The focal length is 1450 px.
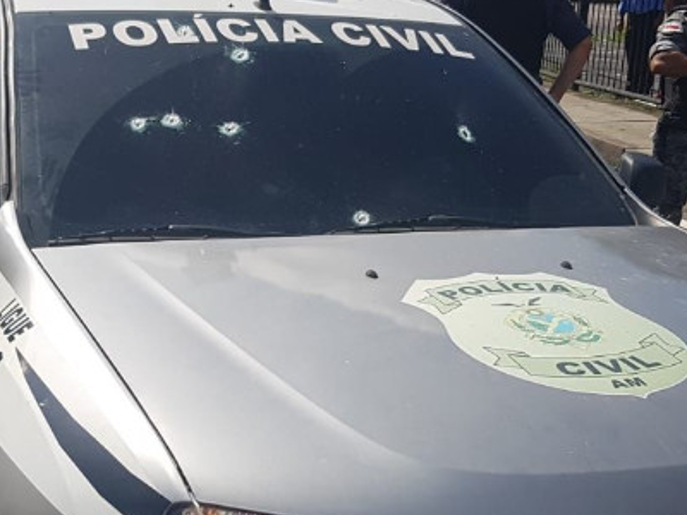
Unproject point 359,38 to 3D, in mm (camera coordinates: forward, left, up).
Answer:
(3725, -40, 559)

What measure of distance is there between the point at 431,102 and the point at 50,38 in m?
0.95

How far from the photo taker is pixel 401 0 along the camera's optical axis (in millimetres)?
4117

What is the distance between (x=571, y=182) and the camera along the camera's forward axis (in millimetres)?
3602

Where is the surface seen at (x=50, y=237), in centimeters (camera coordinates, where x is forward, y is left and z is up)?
(293, 60, 4)

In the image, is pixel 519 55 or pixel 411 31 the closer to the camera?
pixel 411 31

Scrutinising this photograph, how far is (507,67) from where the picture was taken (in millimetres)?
3937

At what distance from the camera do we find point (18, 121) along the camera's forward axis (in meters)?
3.22

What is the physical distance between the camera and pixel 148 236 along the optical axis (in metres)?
3.00

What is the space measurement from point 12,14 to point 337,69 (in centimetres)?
81

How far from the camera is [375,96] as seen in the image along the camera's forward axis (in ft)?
11.7

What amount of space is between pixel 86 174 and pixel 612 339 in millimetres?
1203

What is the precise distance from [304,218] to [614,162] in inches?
368

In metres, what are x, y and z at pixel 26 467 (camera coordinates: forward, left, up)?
(2.33, 0.52, -0.34)

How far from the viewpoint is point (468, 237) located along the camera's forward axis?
3.18m

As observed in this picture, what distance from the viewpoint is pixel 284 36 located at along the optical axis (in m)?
3.63

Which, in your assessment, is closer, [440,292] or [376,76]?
[440,292]

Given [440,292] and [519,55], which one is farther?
[519,55]

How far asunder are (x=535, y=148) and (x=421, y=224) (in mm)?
527

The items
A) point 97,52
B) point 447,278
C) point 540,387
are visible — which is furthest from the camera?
point 97,52

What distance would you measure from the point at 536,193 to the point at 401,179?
0.35m

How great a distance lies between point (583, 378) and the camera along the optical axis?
241 cm

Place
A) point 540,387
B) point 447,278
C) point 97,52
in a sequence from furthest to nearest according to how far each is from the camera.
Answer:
point 97,52 > point 447,278 > point 540,387
